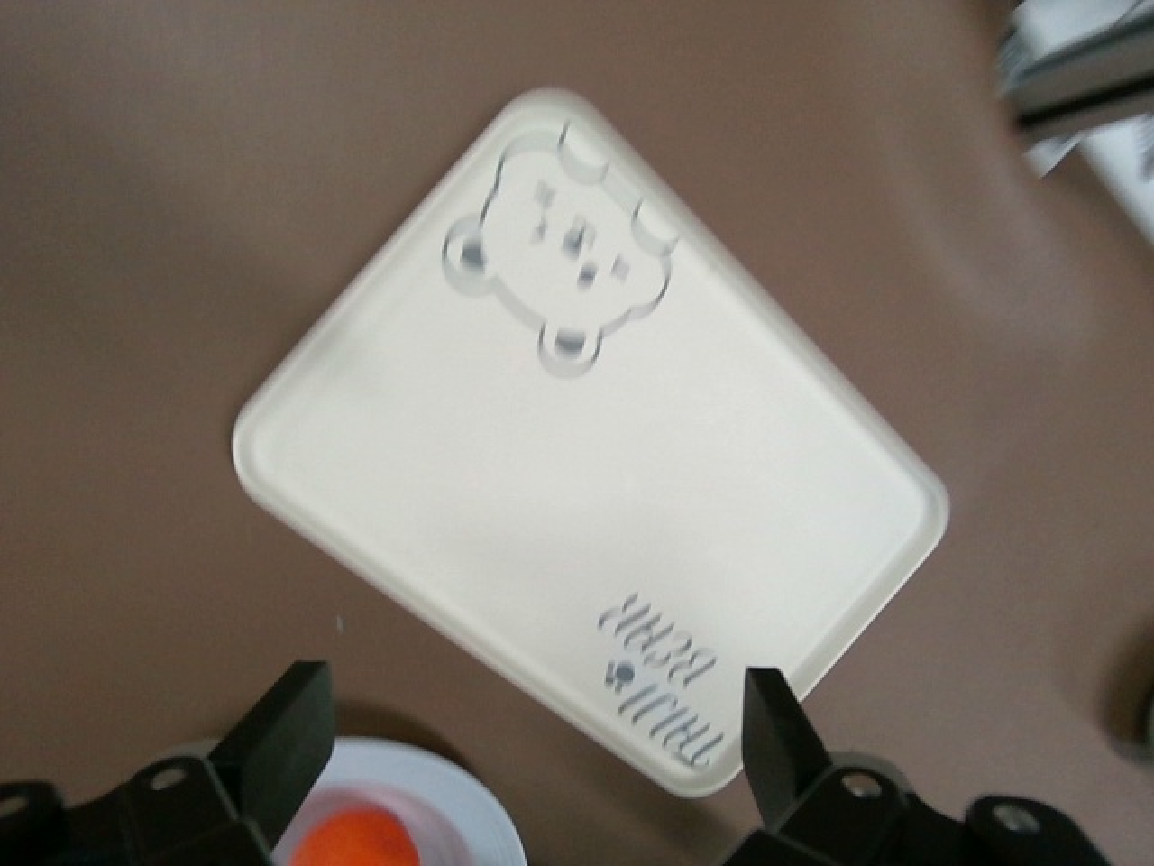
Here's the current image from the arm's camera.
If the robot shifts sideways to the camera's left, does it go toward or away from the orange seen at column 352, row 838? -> toward
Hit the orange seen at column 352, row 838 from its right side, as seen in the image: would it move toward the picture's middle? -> no
